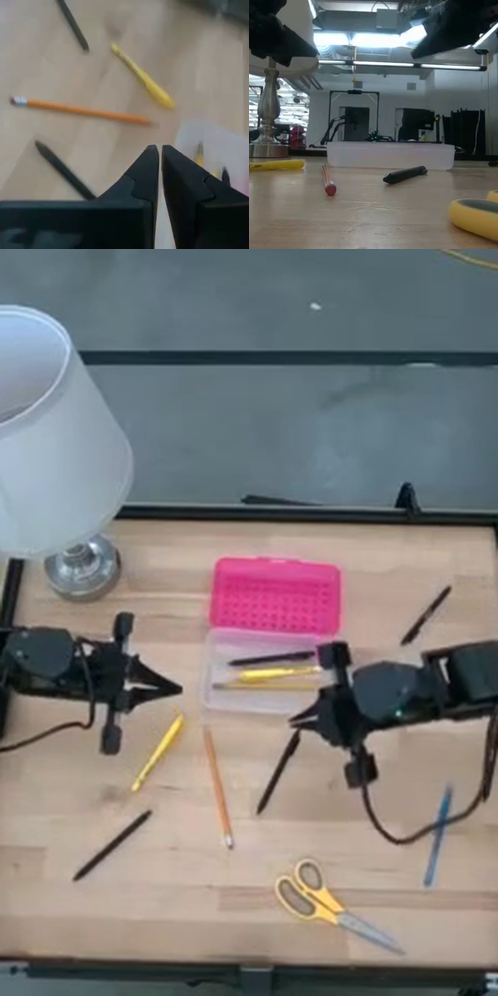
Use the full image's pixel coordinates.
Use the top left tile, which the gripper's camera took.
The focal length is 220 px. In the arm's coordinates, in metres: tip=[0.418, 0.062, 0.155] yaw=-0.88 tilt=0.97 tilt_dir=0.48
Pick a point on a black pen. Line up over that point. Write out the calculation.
Black pen: at (65, 170)
Spot straight below the gripper: (103, 220)
Gap right in the image ~ -0.048 m
Gap up in the image ~ 0.046 m
Image right, in the arm's axes = (cos(yaw), sin(yaw)) = (cos(-0.88), sin(-0.88)) = (0.637, -0.771)
Image up, in the arm's axes = (-sin(yaw), cos(yaw)) = (0.771, 0.637)
Move = gap right * image right + gap up * image up = -0.048 * (0.637, -0.771) + 0.046 * (0.771, 0.637) = (0.005, 0.066) m
Target = tip + move = (0.418, 0.062) + (0.005, 0.066) = (0.423, 0.128) m
Length of the move = sqrt(0.005**2 + 0.066**2) = 0.066 m
Lined up before the move (within 0.02 m)? 0.066 >= 0.02, so no
